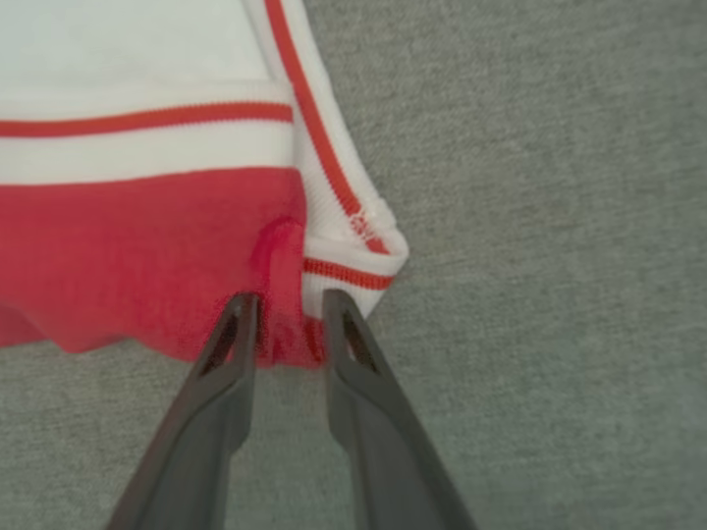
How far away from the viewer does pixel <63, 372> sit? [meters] About 0.109 m.
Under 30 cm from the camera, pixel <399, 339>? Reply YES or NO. YES.
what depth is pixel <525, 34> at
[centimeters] About 10.5 cm.
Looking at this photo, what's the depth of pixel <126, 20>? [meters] About 0.098 m.
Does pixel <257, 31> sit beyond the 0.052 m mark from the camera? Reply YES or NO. YES.
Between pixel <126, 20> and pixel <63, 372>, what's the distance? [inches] About 3.3 in.
